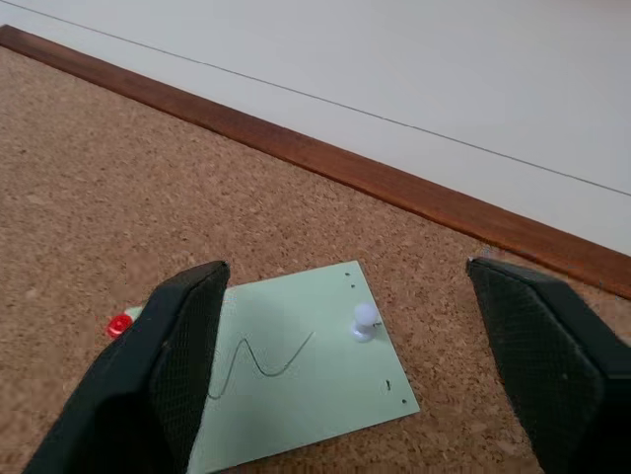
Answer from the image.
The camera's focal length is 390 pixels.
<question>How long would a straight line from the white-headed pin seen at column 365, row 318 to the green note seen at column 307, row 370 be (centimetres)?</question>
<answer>2.2</answer>
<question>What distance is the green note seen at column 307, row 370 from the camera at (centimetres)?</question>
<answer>10.6</answer>
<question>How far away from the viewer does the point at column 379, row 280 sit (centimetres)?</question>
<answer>12.5</answer>
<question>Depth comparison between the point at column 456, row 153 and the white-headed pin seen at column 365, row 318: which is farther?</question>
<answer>point at column 456, row 153</answer>
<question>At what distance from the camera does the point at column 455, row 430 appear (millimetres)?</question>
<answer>96</answer>
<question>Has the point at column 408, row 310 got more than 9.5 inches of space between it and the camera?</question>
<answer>No.</answer>
